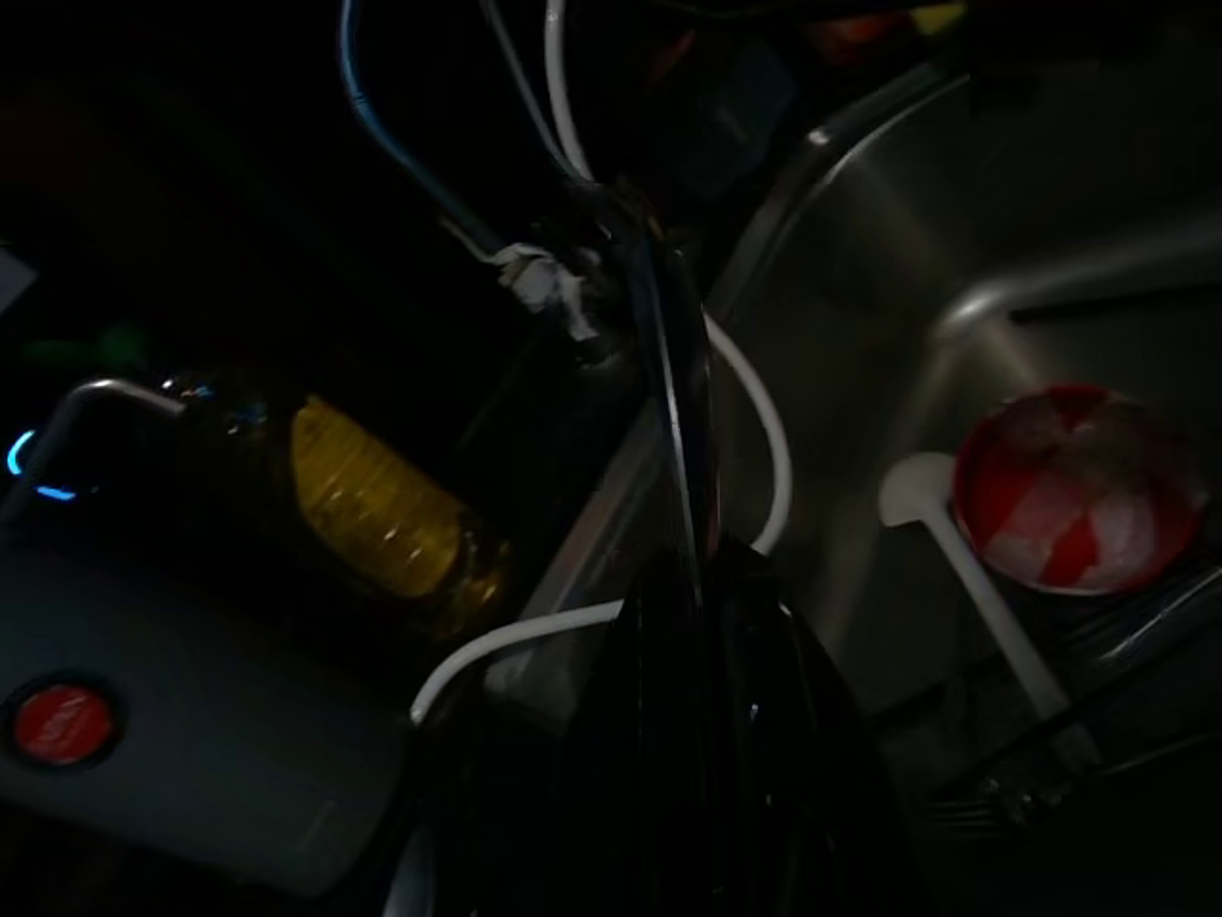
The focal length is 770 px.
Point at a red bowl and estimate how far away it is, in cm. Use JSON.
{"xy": [1079, 495], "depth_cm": 45.2}
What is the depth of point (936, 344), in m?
0.62
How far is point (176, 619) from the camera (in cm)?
36.0
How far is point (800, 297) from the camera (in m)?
0.57
